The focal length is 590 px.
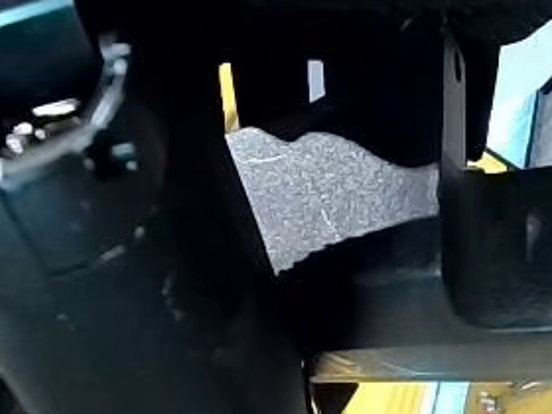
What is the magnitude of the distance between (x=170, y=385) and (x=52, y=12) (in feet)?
0.13

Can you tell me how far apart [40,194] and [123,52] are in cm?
1.6

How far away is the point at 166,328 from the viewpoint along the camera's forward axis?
0.209 ft

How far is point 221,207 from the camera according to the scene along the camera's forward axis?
2.73 inches

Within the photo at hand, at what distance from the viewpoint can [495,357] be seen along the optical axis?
0.272ft

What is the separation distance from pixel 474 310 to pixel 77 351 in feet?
0.17

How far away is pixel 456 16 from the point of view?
0.09 metres

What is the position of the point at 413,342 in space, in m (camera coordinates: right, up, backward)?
(0.019, -0.019, -0.082)

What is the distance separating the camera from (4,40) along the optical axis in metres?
0.06

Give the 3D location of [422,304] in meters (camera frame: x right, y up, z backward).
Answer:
(0.020, -0.013, -0.080)

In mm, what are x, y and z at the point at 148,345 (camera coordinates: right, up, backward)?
(-14, -15, -63)

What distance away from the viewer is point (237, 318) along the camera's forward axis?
70 millimetres

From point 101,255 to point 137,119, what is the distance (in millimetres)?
14

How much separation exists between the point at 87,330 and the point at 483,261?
0.06 m

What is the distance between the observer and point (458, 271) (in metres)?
0.08

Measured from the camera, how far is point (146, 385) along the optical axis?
6.5 centimetres

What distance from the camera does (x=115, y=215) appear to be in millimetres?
58
